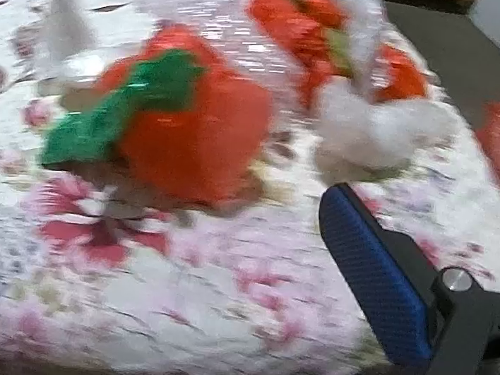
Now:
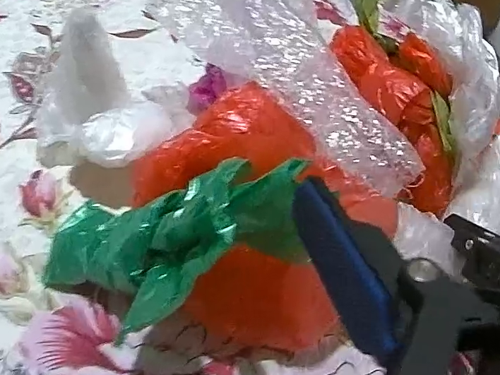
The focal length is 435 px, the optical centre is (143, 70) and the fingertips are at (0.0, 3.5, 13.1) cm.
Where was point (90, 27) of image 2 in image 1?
out of view
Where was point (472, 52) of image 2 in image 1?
out of view
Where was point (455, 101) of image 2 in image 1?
[342, 32]
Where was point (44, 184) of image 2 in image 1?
[41, 107]
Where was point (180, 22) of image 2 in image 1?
out of view
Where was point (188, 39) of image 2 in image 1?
[141, 3]
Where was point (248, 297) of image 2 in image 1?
[173, 157]
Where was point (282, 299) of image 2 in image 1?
[197, 157]
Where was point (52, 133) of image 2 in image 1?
[44, 73]
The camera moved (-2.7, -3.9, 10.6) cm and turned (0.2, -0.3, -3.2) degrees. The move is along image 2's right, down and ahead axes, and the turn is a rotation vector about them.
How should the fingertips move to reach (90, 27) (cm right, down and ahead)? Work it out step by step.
In image 1: out of view, so can't triangulate
Estimated depth ≈ 24.0 cm
Right of the camera = (x - centre x) * depth / focal length = (90 - 143) * 24.0 / 435 = -2.9 cm
Down from the camera = (y - centre y) * depth / focal length = (27 - 70) * 24.0 / 435 = -2.4 cm
From the fingertips = (right, down, depth) - fingertips = (-2.9, -2.4, 24.0) - (0.0, 3.5, 13.1) = (-2.9, -5.9, 10.9) cm
Between the fingers? no
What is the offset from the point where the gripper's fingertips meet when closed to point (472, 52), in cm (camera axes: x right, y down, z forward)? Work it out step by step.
In image 1: out of view, so can't triangulate
Estimated depth ≈ 21.7 cm
Right of the camera ≈ 20.9 cm
Down from the camera ≈ -1.1 cm
From the fingertips = (right, down, depth) - fingertips = (20.9, -1.1, 21.7) - (0.0, 3.5, 13.1) = (20.9, -4.6, 8.6) cm
Between the fingers? no
